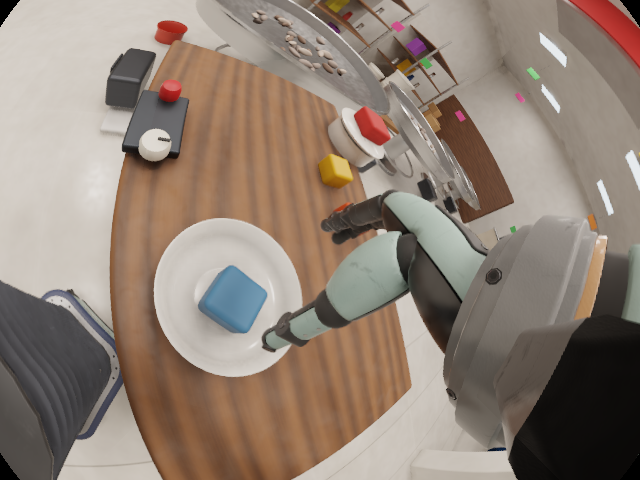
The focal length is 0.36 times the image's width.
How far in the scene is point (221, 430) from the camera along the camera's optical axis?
197 mm

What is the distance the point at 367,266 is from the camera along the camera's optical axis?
7.8 cm

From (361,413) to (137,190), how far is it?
51.1 centimetres

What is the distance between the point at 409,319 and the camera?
2.128 m

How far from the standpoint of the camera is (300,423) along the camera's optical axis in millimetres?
266

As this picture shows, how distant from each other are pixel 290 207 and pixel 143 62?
139.8cm

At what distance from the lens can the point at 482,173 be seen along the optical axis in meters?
5.554

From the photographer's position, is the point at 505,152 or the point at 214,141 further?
the point at 505,152

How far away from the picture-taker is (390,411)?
4.959ft

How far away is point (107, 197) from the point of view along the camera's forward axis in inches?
29.93

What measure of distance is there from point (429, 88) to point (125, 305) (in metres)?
9.878

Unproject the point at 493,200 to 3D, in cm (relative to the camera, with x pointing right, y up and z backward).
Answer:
(503.0, 114.5, -534.1)

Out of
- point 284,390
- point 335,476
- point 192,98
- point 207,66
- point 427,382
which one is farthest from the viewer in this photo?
point 427,382

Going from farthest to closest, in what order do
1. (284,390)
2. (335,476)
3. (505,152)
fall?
(505,152)
(335,476)
(284,390)

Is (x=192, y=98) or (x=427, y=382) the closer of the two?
(x=192, y=98)

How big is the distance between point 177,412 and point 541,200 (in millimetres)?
8942

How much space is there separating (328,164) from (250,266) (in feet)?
0.934

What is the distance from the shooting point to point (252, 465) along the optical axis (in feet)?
0.634

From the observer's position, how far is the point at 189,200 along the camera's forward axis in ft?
0.919

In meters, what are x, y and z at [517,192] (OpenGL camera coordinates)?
(6.611, 1.590, -5.658)

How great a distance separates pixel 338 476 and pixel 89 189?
7.318 ft

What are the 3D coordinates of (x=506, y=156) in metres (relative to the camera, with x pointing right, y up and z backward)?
(6.486, 2.904, -5.851)

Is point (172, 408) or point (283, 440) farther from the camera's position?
point (283, 440)
